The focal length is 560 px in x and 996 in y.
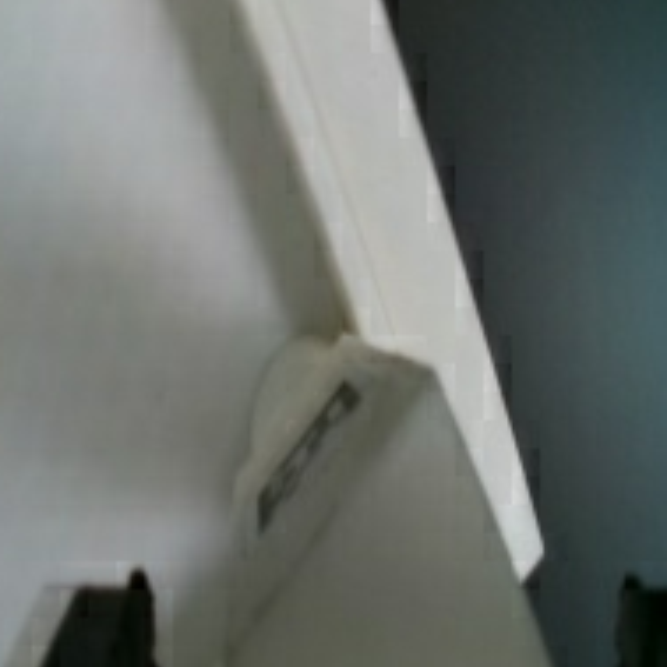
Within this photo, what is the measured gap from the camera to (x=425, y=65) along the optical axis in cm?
15.8

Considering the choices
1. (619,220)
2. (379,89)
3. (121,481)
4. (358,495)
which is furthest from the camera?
(619,220)

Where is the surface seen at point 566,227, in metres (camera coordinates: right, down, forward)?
(0.072, -0.018, 0.171)

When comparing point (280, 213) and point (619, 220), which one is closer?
point (280, 213)

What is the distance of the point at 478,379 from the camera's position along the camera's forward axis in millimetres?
139

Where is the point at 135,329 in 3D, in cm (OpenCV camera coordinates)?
(-5.1, -0.1, 14.7)

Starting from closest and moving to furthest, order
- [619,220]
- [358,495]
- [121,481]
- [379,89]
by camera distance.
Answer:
[358,495]
[379,89]
[121,481]
[619,220]

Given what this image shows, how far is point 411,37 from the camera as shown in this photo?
6.14 inches

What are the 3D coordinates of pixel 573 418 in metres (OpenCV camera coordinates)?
(0.078, 0.015, 0.179)

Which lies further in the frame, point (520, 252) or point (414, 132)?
point (520, 252)

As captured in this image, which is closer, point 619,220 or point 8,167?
point 8,167

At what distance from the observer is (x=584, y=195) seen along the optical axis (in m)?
0.171

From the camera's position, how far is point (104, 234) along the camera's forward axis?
0.143 metres

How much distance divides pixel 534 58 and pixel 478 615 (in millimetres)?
115

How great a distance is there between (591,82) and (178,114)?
0.396ft

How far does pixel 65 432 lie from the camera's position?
0.147 meters

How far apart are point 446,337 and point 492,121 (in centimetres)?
4.9

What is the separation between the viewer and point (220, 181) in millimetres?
147

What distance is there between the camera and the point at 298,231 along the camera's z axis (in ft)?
0.498

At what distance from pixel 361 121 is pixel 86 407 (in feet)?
0.271

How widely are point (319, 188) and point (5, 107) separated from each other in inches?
3.04

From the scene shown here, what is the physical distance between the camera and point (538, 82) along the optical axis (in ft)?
0.540
